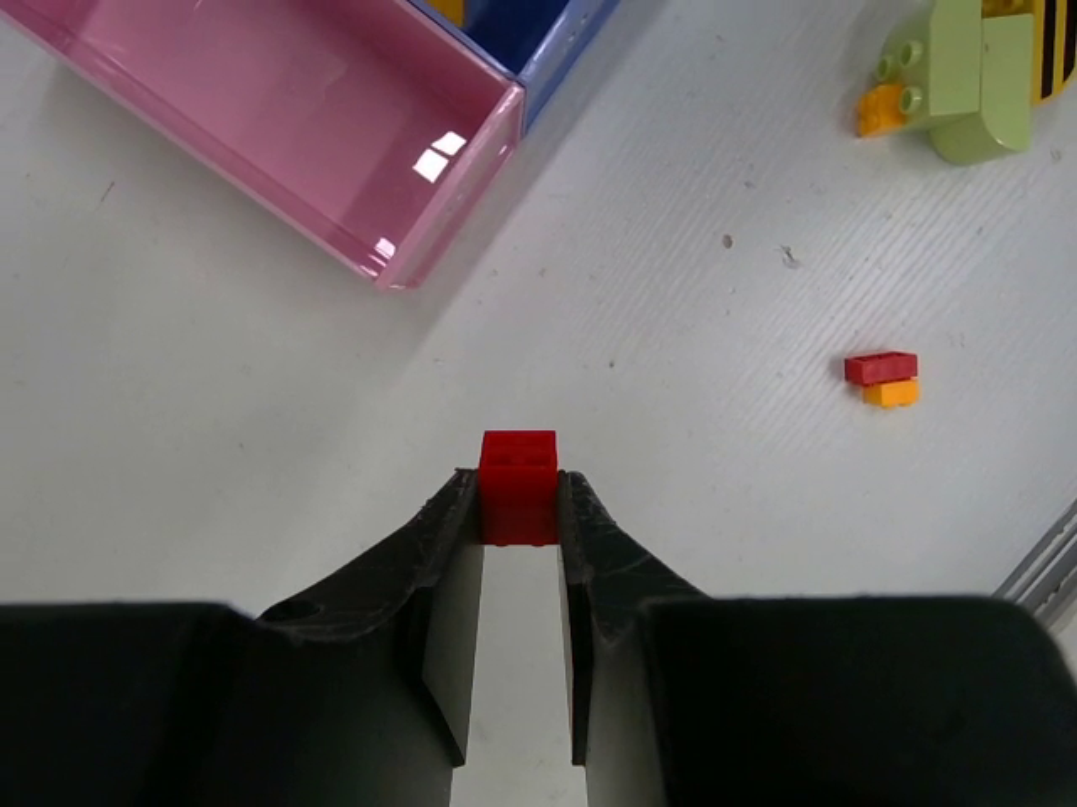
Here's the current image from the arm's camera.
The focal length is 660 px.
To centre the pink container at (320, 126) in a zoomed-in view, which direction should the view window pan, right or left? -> left
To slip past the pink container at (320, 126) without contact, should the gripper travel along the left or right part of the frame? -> right
